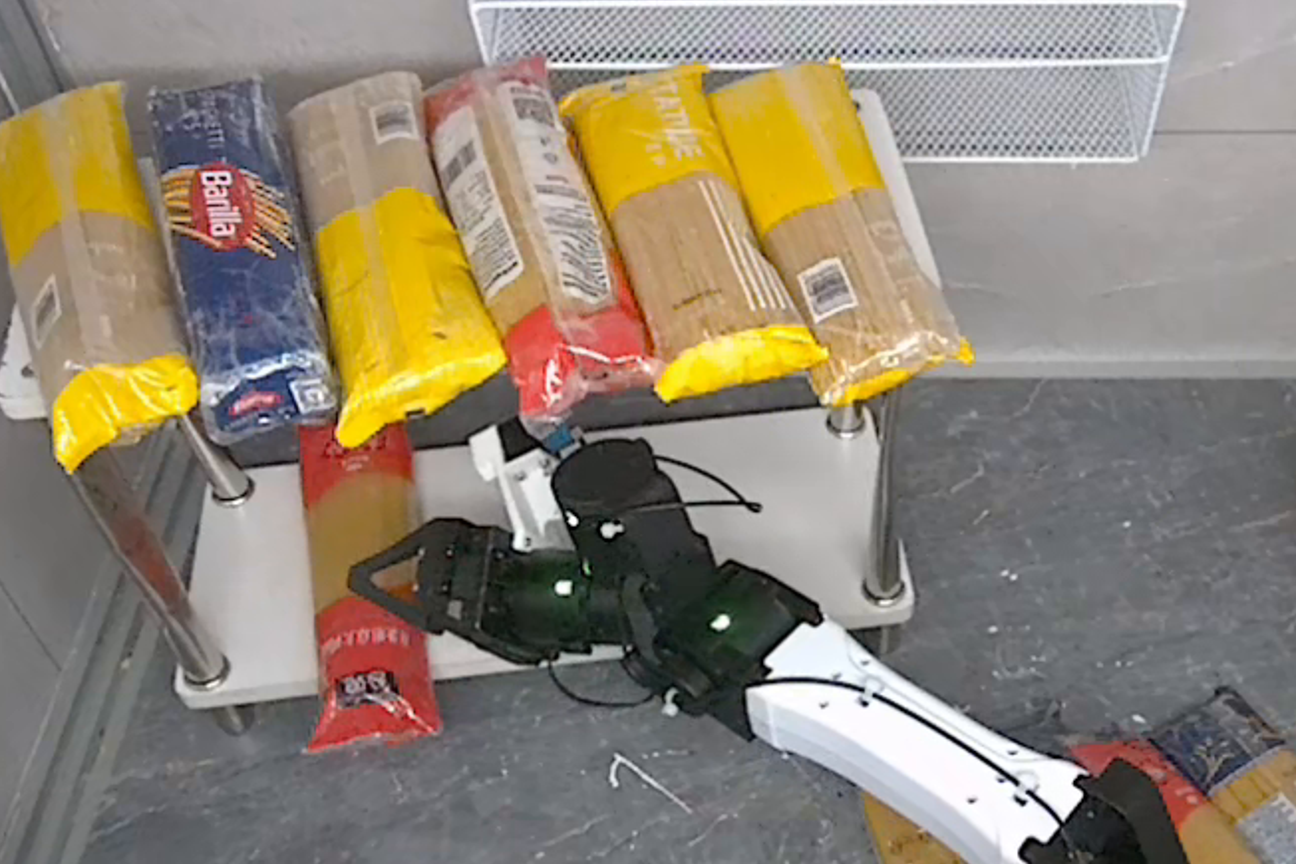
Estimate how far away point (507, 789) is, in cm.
98.8
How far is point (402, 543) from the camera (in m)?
0.854
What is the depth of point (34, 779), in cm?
104.8
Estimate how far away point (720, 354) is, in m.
0.718
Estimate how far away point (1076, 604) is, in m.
1.086
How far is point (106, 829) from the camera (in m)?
0.969
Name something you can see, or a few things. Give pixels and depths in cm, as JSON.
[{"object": "tan yellow pasta bag", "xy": [408, 318], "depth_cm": 72.9}, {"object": "yellow wholewheat spaghetti bag", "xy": [694, 249], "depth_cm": 76.2}, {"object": "yellow spaghetti bag with barcode", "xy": [863, 294], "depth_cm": 73.9}, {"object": "blue Barilla spaghetti box", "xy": [257, 332], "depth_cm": 70.9}]
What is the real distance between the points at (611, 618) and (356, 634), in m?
0.230
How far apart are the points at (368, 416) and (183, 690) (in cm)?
36.3
